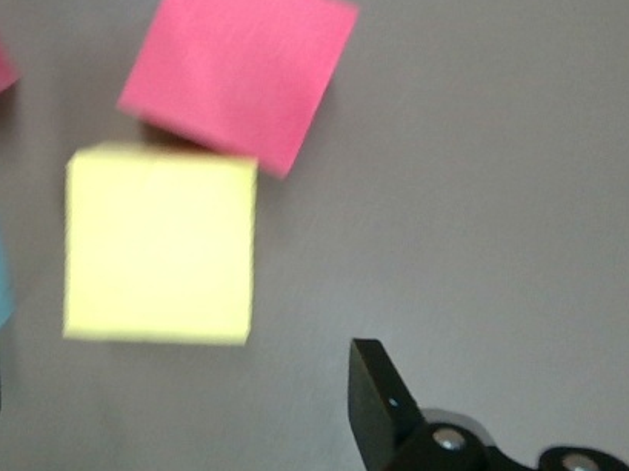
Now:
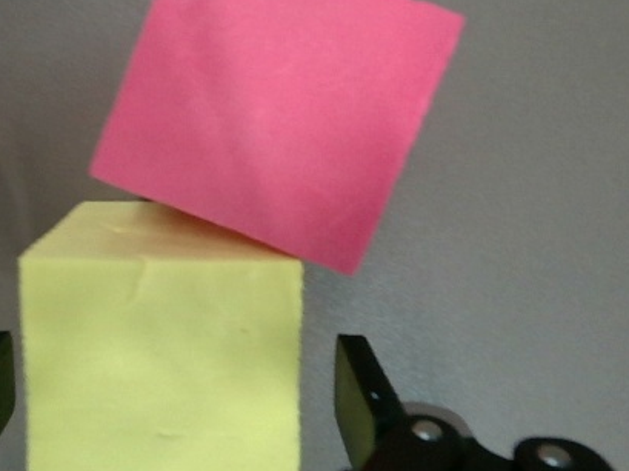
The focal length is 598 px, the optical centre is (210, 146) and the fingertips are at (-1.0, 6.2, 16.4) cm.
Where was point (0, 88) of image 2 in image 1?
[44, 61]
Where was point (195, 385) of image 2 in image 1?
[183, 245]
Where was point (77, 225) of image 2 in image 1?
[105, 144]
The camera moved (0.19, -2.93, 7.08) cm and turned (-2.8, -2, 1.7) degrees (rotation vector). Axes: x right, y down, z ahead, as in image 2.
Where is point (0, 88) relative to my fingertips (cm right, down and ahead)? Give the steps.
In image 1: (44, 61)
Lens distortion: small
Corrected for the turn = (44, 61) rotated by (2.8, 2, -1.7) degrees = (62, 37)
Shift in x = 62 - 0 = 62 px
Pixels from centre = 62 - 210 = -148 px
Depth = (focal length * move right - pixels from centre * move ahead) / shift = (598 * 0.19 - (-148) * 7.08) / 62 = (113.62 - (-1047.84)) / 62 = 1161.46 / 62 = 18.7 cm
Right of the camera = (x - centre x) * depth / focal length = (0 - 210) * 18.7 / 598 = -6.6 cm
Down from the camera = (y - centre y) * depth / focal length = (88 - 146) * 18.7 / 598 = -1.8 cm
Offset = (right, down, depth) - fingertips = (-6.6, -1.8, 18.7) - (-1.0, 6.2, 16.4) = (-5.6, -8.0, 2.3) cm
If I closed now, would that point be between the fingertips? no
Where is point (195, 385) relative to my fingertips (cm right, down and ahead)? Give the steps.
In image 1: (183, 245)
Lens distortion: small
Corrected for the turn = (183, 245) rotated by (2.8, 2, -1.7) degrees = (207, 216)
Shift in y = 216 - 385 = -169 px
Pixels from centre = 216 - 146 = 70 px
Depth = (focal length * move down - pixels from centre * move ahead) / shift = (598 * (-2.93) - 70 * 7.08) / (-169) = (-1752.14 - 495.6) / (-169) = -2247.74 / (-169) = 13.3 cm
Right of the camera = (x - centre x) * depth / focal length = (195 - 210) * 13.3 / 598 = -0.3 cm
Down from the camera = (y - centre y) * depth / focal length = (385 - 146) * 13.3 / 598 = 5.3 cm
Offset = (right, down, depth) - fingertips = (-0.3, 5.3, 13.3) - (-1.0, 6.2, 16.4) = (0.7, -0.9, -3.1) cm
If I closed now, would that point be between the fingertips? maybe
